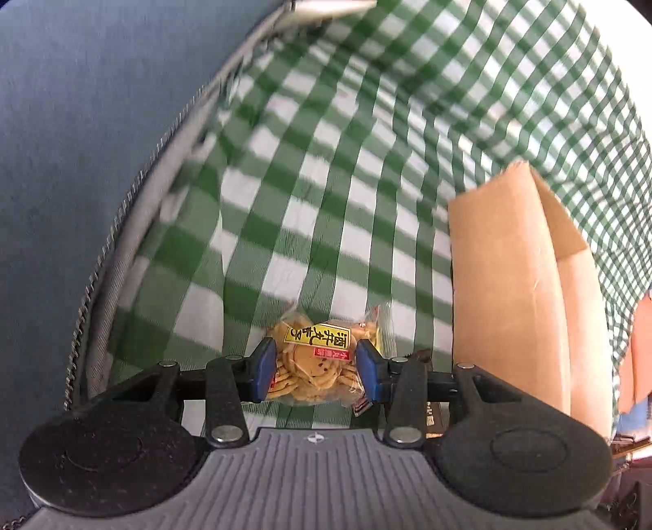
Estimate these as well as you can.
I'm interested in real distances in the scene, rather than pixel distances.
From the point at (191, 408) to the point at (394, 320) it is 192 mm.
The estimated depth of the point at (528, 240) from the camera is 251 mm.
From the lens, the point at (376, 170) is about 327 mm away.
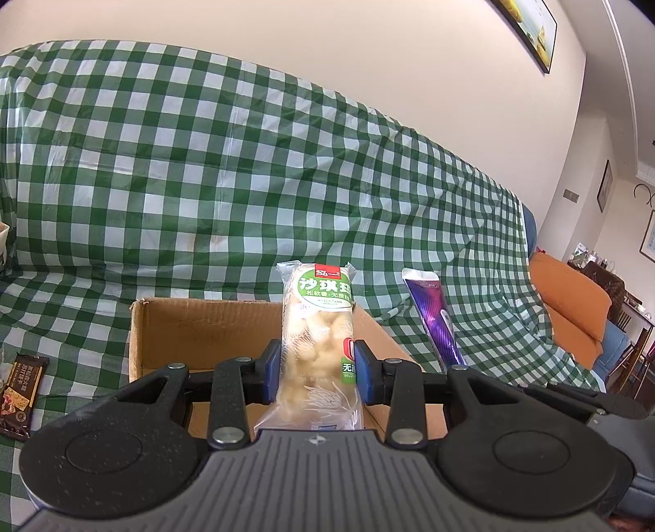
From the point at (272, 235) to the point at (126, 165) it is 291 mm.
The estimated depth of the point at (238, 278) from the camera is 530 mm.
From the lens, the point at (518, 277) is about 1032 mm away.
